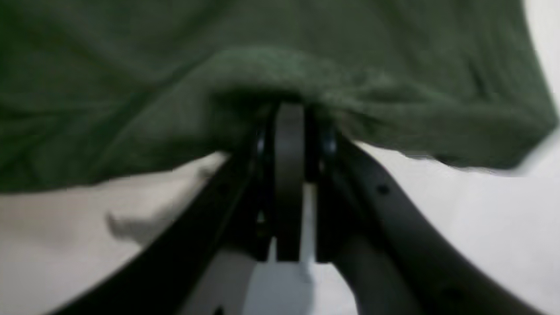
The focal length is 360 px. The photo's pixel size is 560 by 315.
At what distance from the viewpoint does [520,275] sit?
0.784 feet

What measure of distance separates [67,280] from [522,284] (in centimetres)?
30.1

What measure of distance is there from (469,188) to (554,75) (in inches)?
3.08

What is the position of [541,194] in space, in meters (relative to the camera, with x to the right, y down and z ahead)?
(0.167, 0.024, 0.220)

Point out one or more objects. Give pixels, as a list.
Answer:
- t-shirt [141, 42]

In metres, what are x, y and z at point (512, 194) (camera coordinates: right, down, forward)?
(0.147, 0.023, 0.219)

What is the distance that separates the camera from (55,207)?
212mm

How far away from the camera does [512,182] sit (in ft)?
0.711

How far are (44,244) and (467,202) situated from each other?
0.844ft

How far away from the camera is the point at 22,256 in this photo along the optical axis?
224 mm

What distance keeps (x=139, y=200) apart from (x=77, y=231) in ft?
0.144

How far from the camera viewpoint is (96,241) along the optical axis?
0.221 m

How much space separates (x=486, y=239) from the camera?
22.9 cm

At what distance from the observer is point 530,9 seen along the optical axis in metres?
0.182

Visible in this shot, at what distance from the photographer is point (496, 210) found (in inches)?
8.77
